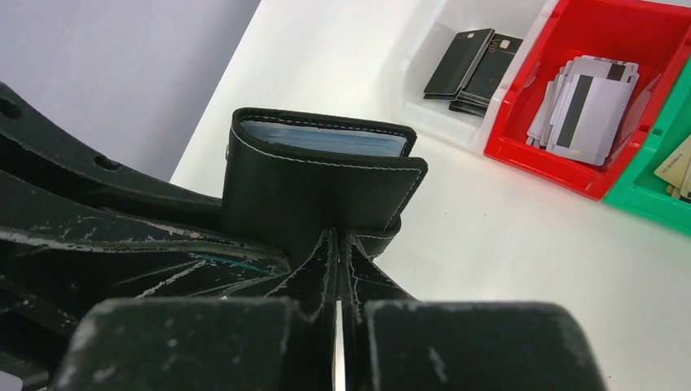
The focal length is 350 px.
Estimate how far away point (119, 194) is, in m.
0.132
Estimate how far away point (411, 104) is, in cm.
41.7
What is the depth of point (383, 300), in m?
0.078
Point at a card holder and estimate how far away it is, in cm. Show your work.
Pixel: (323, 171)
Edge pixels: (225, 180), (408, 200)
Apparent size = sqrt((408 - 225)^2 + (200 - 180)^2) = 184 px
True size: about 7.0 cm
Depth = focal length * true size / apparent size = 350 * 7.0 / 184 = 13.3 cm
